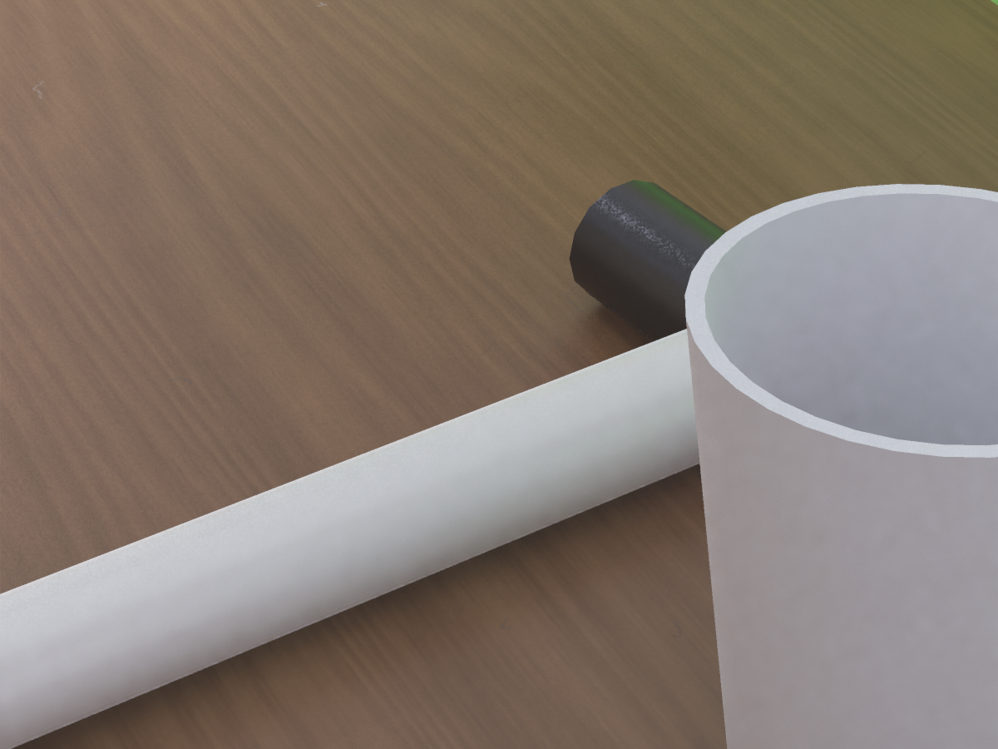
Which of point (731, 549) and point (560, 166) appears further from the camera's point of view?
point (560, 166)

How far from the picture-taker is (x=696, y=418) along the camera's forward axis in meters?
0.471

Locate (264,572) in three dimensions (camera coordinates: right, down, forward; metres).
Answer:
(-0.041, 0.034, 0.533)

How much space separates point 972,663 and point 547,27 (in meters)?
0.325

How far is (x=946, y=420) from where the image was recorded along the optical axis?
51.0 cm

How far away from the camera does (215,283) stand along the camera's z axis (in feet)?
2.138

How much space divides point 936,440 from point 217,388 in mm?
167

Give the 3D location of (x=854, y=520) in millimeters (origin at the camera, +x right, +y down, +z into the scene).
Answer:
(51, 21, 444)

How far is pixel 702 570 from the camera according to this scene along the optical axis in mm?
569

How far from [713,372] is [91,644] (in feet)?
0.419

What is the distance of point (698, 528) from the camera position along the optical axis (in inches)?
22.82

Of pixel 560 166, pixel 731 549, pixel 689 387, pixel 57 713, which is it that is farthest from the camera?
pixel 560 166

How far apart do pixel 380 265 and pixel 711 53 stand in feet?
0.410

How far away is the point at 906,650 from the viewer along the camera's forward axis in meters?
0.457

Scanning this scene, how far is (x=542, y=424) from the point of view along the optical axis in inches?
22.23

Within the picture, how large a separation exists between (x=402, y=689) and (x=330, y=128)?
0.204 metres

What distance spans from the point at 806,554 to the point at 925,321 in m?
0.066

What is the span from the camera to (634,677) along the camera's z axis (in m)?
0.542

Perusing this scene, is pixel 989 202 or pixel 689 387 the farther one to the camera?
pixel 689 387

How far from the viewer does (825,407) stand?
19.98 inches

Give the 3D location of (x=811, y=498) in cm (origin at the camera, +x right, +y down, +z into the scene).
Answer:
(4.5, 1.8, 44.6)

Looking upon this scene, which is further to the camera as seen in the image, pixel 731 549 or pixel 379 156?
pixel 379 156

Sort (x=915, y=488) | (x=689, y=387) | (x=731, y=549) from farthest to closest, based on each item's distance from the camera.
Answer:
(x=689, y=387), (x=731, y=549), (x=915, y=488)
